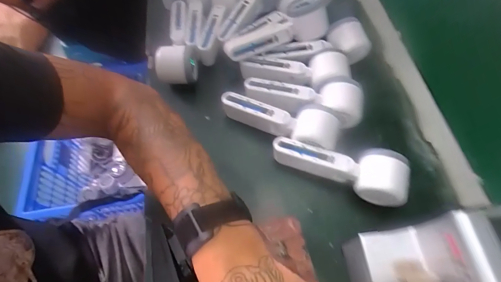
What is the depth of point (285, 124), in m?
0.384
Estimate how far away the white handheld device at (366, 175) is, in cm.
37.8
